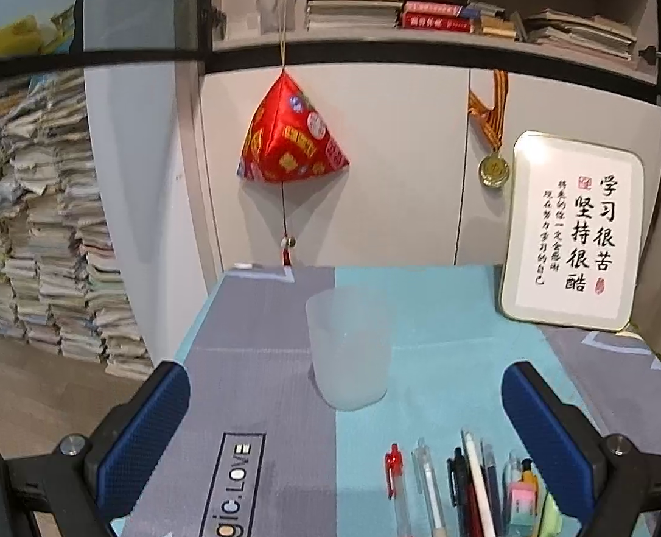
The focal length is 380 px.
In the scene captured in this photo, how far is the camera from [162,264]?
0.77 meters

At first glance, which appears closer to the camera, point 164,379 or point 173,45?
point 164,379

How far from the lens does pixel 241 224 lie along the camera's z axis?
0.78 m

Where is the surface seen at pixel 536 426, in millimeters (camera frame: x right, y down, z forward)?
(55, 43, 83)

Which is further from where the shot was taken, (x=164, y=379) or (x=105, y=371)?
(x=105, y=371)

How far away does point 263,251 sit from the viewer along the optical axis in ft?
2.65

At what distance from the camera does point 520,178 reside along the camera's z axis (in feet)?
1.37

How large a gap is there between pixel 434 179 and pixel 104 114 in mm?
690

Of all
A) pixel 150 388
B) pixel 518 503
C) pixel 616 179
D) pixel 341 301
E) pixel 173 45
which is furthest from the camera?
pixel 173 45

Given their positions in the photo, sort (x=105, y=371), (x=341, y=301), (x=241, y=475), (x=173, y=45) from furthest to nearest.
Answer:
(x=105, y=371), (x=173, y=45), (x=341, y=301), (x=241, y=475)

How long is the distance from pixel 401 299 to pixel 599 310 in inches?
10.63

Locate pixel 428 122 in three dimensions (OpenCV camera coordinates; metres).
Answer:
(0.183, -0.275, 0.646)

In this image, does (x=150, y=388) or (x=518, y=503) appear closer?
(x=150, y=388)

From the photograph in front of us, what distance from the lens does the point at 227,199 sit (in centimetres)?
75.5

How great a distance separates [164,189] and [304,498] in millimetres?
633

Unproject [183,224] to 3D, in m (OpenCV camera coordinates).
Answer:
(-0.302, -0.087, 0.722)

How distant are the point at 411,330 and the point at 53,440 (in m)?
1.07

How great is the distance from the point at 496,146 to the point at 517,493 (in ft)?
2.01

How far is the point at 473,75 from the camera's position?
1.950 feet

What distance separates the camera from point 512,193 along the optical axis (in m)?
0.42

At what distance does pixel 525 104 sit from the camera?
0.61m

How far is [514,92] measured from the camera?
600 millimetres
